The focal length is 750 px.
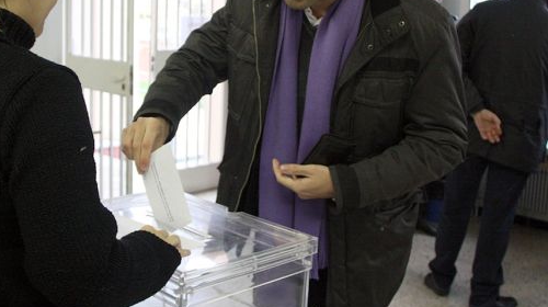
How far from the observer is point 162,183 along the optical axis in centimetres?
139

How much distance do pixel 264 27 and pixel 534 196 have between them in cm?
371

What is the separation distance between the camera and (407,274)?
398 centimetres

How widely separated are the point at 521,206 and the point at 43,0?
448cm

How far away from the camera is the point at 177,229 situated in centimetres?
146

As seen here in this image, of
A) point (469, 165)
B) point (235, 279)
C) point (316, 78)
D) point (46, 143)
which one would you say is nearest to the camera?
point (46, 143)

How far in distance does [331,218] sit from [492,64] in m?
2.08

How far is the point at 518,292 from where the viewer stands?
3859 mm

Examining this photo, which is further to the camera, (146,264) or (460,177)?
(460,177)

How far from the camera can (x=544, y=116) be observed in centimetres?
347

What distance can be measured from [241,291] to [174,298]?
18 centimetres

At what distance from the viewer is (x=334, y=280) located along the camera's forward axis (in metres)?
1.66

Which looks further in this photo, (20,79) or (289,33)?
(289,33)

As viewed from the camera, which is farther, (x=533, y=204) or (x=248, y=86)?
(x=533, y=204)

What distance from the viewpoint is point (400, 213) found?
1690 millimetres

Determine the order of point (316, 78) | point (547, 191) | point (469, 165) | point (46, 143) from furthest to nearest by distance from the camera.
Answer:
point (547, 191)
point (469, 165)
point (316, 78)
point (46, 143)

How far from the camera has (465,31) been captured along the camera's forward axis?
3539 millimetres

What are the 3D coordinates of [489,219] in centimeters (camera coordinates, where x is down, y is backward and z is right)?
(30, -352, 99)

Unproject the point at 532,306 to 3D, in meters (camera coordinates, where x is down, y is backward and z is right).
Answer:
(0.73, -3.67, 1.23)

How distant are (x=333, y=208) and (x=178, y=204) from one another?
0.37m

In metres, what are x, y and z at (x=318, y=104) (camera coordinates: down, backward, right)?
(-0.10, -1.61, 0.09)

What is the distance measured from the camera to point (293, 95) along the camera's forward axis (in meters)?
1.66

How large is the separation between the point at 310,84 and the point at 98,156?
3064mm
